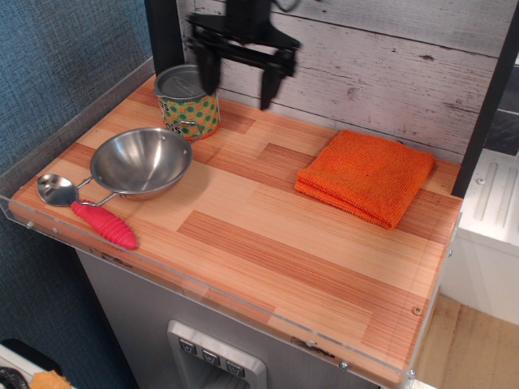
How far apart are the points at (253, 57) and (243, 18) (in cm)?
3.9
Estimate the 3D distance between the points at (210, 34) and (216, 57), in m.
0.026
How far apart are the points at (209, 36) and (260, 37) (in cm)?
4.9
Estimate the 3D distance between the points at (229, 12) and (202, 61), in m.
0.056
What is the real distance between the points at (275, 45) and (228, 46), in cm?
4.9
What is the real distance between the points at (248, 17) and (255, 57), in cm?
3.9
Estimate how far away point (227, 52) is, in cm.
43.9
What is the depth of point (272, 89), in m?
0.438
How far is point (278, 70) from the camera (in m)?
0.423
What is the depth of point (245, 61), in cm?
43.9
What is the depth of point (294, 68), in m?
0.431
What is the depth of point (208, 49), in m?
0.434
